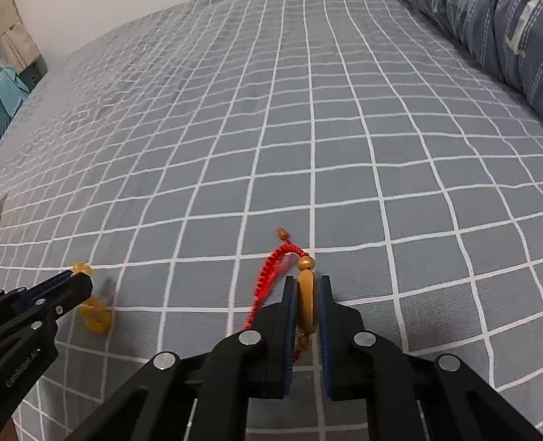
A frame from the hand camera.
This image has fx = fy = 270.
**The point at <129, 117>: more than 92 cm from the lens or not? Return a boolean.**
False

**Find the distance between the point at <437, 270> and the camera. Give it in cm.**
About 14.2 cm from the camera.

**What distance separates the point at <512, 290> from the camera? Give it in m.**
Roughly 0.115 m.

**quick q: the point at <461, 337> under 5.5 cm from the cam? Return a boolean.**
False

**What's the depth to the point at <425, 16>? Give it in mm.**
416 mm.

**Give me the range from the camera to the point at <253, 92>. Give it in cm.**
Maybe 32.5 cm.

